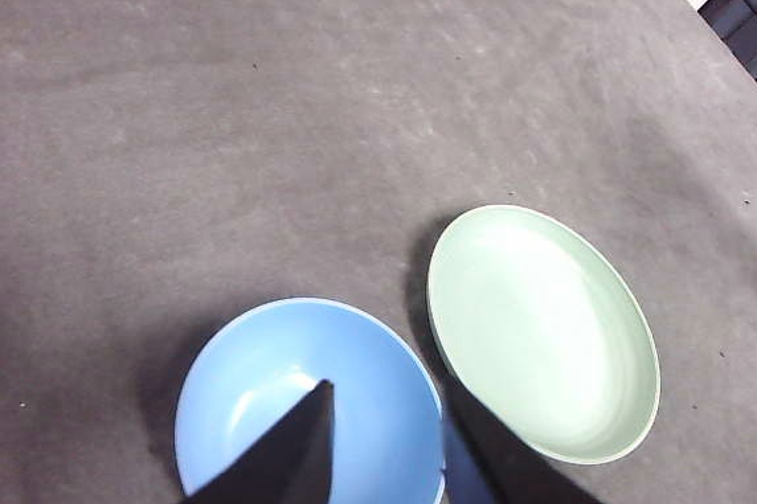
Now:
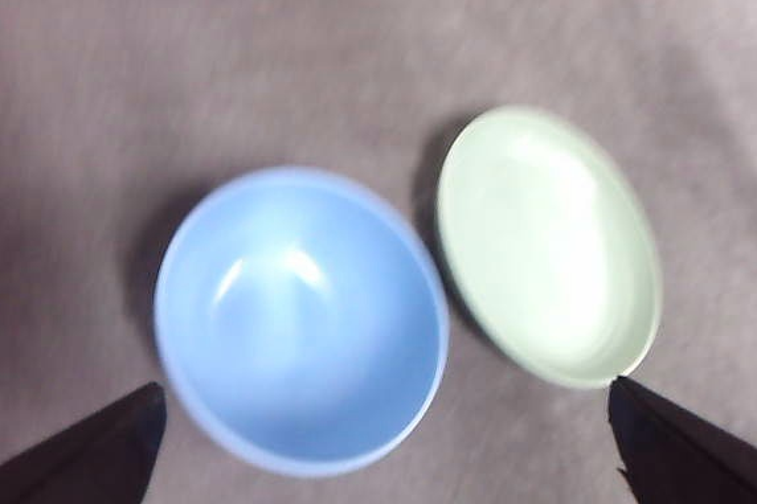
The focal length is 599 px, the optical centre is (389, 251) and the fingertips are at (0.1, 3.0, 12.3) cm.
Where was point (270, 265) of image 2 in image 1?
[277, 389]
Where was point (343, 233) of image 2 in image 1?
[342, 346]
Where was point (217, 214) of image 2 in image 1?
[225, 349]
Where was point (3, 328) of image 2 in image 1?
[44, 485]
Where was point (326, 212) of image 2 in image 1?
[326, 329]
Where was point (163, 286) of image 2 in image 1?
[181, 425]
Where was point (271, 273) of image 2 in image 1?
[279, 396]
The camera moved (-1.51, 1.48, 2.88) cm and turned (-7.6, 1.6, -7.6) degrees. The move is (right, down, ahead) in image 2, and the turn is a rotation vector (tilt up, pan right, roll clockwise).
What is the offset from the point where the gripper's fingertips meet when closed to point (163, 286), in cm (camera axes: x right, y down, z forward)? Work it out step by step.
Match in image 1: (181, 425)
Lens distortion: small
Without the rotation = (181, 425) rotated by (7.6, -1.6, 7.6) degrees = (152, 314)
Disparity in y = 314 - 286 = 28 px
Pixels from centre = 314 - 251 = 63 px
Depth = (focal length * move down - pixels from centre * move ahead) / disparity = (599 * 1.48 - 63 * 2.88) / 28 = (886.52 - 181.44) / 28 = 705.08 / 28 = 25.2 cm
Right of the camera = (x - centre x) * depth / focal length = (163 - 389) * 25.2 / 599 = -9.5 cm
Down from the camera = (y - centre y) * depth / focal length = (286 - 251) * 25.2 / 599 = 1.5 cm
Offset = (right, down, depth) - fingertips = (-9.5, 1.5, 25.2) - (0.1, 3.0, 12.3) = (-9.6, -1.5, 12.9) cm
Between the fingers? no
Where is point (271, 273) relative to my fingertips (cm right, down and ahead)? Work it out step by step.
Match in image 1: (279, 396)
Lens distortion: small
Without the rotation = (279, 396) rotated by (7.6, -1.6, 7.6) degrees = (251, 298)
Disparity in y = 298 - 273 = 25 px
Pixels from centre = 298 - 251 = 47 px
Depth = (focal length * move down - pixels from centre * move ahead) / disparity = (599 * 1.48 - 47 * 2.88) / 25 = (886.52 - 135.36) / 25 = 751.16 / 25 = 30.0 cm
Right of the camera = (x - centre x) * depth / focal length = (271 - 389) * 30.0 / 599 = -5.9 cm
Down from the camera = (y - centre y) * depth / focal length = (273 - 251) * 30.0 / 599 = 1.1 cm
Offset = (right, down, depth) - fingertips = (-5.9, 1.1, 30.0) - (0.1, 3.0, 12.3) = (-6.0, -1.9, 17.7) cm
Between the fingers? no
